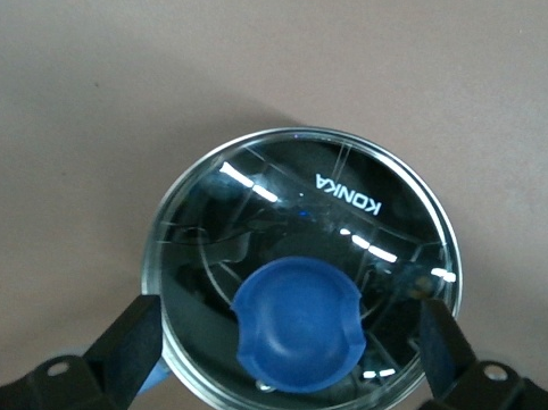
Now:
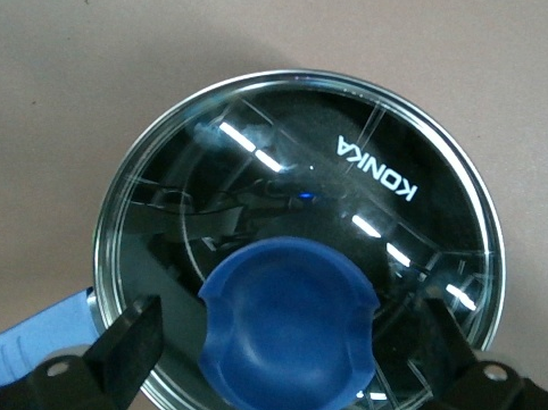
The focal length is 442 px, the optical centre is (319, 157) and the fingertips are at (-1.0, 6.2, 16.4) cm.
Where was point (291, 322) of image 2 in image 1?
[301, 318]
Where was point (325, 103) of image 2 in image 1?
[305, 150]
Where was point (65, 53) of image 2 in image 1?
[84, 129]
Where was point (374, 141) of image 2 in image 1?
[345, 173]
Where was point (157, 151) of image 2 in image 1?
[182, 204]
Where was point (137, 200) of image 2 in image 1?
[165, 240]
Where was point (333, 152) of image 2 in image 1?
[314, 185]
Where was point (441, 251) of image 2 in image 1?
[422, 244]
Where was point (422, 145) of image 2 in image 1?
[382, 171]
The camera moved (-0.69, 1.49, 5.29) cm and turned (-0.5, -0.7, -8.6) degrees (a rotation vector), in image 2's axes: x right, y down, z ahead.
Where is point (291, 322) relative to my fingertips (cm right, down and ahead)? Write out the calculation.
In image 1: (301, 318)
Lens distortion: small, but there's too little parallax to triangulate reliably
Depth ≈ 14.2 cm
Right of the camera = (x − centre x) × depth / focal length = (291 − 319) × 14.2 / 442 = -0.9 cm
Down from the camera = (y − centre y) × depth / focal length = (322 − 157) × 14.2 / 442 = 5.3 cm
From the fingertips = (right, down, depth) − fingertips = (-0.9, 5.3, 14.2) − (-1.0, 6.2, 16.4) = (0.1, -0.9, -2.2) cm
Between the fingers? maybe
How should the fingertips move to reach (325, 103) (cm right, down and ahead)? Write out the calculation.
In image 1: (305, 150)
Lens distortion: small
Without the rotation = (305, 150) rotated by (0.5, 0.7, 8.6) degrees = (312, 145)
Shift in y = 145 − 103 = 42 px
Pixels from centre = 145 − 157 = -12 px
Depth = (focal length × move down − pixels from centre × move ahead) / shift = (442 × 1.49 − (-12) × 5.29) / 42 = (658.58 − (-63.48)) / 42 = 722.06 / 42 = 17.2 cm
Right of the camera = (x − centre x) × depth / focal length = (325 − 319) × 17.2 / 442 = 0.2 cm
Down from the camera = (y − centre y) × depth / focal length = (103 − 157) × 17.2 / 442 = -2.1 cm
From the fingertips = (right, down, depth) − fingertips = (0.2, -2.1, 17.2) − (-1.0, 6.2, 16.4) = (1.2, -8.3, 0.8) cm
Between the fingers? no
